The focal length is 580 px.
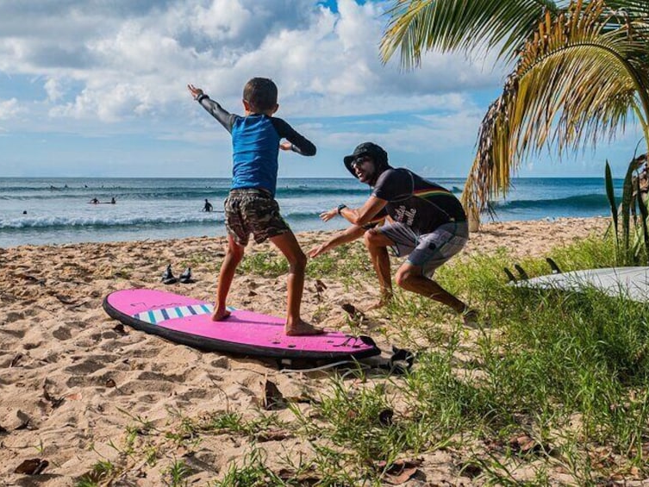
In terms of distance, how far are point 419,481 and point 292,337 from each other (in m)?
1.91

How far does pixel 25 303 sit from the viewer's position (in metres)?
5.60

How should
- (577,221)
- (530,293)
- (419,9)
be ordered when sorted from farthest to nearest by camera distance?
(577,221), (419,9), (530,293)

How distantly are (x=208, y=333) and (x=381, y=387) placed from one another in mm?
1670

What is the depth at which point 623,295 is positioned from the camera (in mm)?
4037

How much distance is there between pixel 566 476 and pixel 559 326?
4.90ft

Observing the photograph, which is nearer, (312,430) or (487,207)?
(312,430)

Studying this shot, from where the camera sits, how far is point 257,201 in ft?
13.3

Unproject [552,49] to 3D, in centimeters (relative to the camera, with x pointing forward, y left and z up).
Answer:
(535, -207, 177)

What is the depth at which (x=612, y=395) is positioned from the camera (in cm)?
280

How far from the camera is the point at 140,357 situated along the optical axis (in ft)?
13.6

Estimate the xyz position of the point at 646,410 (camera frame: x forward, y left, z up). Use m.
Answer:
(2.56, -1.40, -0.73)

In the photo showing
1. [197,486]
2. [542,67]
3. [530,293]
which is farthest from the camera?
[542,67]

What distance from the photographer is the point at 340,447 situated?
2605 millimetres

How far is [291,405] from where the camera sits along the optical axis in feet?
9.53

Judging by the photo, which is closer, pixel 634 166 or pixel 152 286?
pixel 634 166

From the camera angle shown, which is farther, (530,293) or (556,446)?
(530,293)

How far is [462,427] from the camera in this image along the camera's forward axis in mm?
2683

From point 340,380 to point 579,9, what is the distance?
3913 mm

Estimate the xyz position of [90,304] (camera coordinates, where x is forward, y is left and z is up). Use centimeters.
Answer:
(569, 229, -60)

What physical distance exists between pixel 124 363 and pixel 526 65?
14.5ft

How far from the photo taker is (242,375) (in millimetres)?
3760

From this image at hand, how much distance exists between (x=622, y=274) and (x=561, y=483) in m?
2.82
